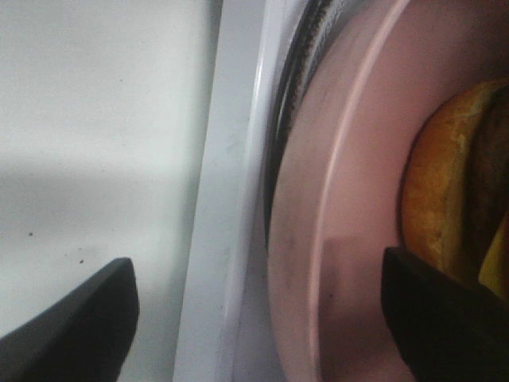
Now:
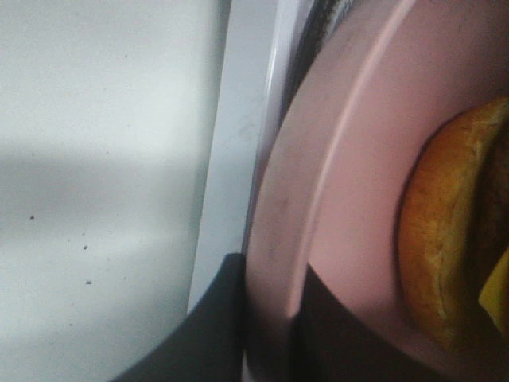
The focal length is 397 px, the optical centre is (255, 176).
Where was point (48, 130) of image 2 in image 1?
[47, 151]
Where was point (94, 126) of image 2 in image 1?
[90, 147]
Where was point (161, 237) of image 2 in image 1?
[154, 250]
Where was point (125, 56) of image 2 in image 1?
[120, 81]
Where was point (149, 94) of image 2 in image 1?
[143, 115]
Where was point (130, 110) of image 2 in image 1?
[124, 130]
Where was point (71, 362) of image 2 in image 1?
hidden
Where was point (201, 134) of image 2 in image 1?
[193, 151]
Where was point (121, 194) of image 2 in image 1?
[116, 210]
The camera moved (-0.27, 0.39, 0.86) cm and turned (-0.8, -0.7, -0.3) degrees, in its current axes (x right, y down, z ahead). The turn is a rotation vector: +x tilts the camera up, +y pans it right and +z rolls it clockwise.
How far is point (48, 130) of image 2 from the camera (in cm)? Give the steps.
Same point in image 1: (47, 151)
Lens distortion: small
With the camera's turn undone = (47, 151) rotated by (0.8, 0.7, 0.3) degrees = (53, 145)
Shift in y = 145 - 130 = 15 px
Pixels from centre = 145 - 176 = -31 px
Depth = (focal length · move down - pixels from centre · move ahead) / shift = (397 · 0.39 - (-31) · 0.86) / 15 = (154.83 - (-26.66)) / 15 = 181.49 / 15 = 12.1 cm
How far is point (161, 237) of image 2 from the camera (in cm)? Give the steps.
Same point in image 1: (154, 250)
Lens distortion: small
With the camera's turn undone = (154, 250) rotated by (0.8, 0.7, 0.3) degrees = (159, 244)
Shift in y = 244 - 237 = 7 px, too small to triangulate
Depth by eye ≈ 15.7 cm
